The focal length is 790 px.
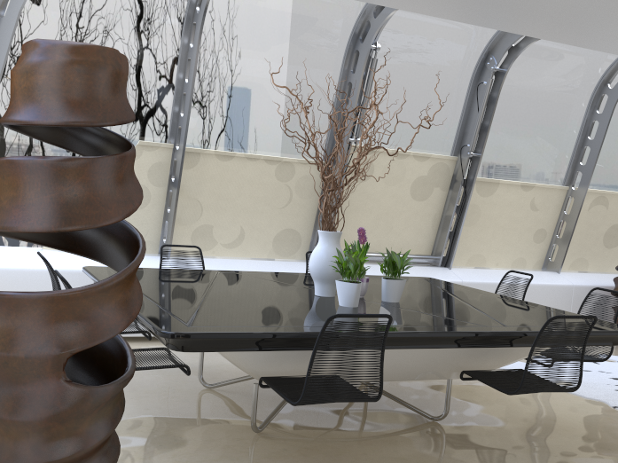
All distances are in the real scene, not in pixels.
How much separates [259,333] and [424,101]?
4774mm

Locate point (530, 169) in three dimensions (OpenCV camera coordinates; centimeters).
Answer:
(248, -69, 875)

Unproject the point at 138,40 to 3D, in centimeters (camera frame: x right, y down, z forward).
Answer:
(-142, -159, 672)

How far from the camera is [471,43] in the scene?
777 cm

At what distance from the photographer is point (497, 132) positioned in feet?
27.6

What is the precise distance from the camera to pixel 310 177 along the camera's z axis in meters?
7.70

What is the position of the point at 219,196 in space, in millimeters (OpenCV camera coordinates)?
(-836, -325, 7423)

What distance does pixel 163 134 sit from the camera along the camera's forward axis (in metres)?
7.08

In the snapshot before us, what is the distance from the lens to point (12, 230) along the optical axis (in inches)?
89.7

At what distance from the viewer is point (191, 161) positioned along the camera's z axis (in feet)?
23.6

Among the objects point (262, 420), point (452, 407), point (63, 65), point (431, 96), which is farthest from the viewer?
point (431, 96)

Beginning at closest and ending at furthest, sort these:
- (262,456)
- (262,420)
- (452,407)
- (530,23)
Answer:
(262,456) < (262,420) < (452,407) < (530,23)

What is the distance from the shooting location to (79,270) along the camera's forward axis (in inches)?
261

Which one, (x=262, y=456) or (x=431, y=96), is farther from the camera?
(x=431, y=96)

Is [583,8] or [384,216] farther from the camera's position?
[384,216]

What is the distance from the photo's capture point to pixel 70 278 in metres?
6.61

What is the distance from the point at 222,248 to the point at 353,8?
254 centimetres

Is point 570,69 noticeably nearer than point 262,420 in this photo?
No

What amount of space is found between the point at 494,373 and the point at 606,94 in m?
5.09

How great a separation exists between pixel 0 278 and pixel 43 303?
14.6 ft

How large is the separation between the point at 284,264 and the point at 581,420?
3250 mm

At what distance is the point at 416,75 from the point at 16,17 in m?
3.68

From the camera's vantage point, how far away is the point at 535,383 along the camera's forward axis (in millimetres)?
4468
